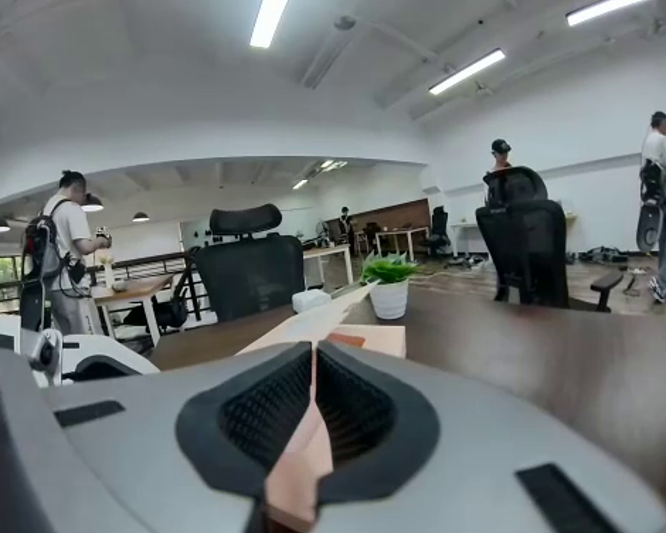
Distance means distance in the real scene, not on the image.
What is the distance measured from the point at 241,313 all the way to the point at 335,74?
3.644m

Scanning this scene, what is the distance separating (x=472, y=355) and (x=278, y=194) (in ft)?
16.291

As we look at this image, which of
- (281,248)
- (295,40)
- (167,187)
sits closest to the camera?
(281,248)

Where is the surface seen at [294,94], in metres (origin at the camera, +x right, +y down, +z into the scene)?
(-0.561, -2.622, 2.595)

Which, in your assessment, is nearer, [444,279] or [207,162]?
[207,162]

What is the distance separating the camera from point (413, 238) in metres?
5.112

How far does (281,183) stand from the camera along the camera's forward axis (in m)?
4.685

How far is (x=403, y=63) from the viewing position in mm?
2351

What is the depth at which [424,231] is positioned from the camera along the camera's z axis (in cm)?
483.8

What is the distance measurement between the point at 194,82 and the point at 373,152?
301.6 cm

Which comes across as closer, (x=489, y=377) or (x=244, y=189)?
(x=489, y=377)

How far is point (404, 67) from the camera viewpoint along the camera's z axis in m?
2.451

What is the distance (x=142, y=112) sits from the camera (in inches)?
65.37

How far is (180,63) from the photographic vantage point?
170.7cm

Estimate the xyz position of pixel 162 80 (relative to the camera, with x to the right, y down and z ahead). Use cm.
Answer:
(-226.5, -242.9, 166.3)

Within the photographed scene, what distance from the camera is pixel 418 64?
237.7 centimetres

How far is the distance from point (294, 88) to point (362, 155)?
155.6cm

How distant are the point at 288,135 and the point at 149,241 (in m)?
4.263

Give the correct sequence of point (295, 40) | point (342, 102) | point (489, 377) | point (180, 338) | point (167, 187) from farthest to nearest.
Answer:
point (167, 187) → point (342, 102) → point (295, 40) → point (180, 338) → point (489, 377)

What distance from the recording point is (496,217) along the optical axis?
818 millimetres

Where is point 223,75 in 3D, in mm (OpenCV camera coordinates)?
(-1521, -2653, 2050)

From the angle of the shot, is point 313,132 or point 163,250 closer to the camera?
point 313,132

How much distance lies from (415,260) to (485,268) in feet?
5.345
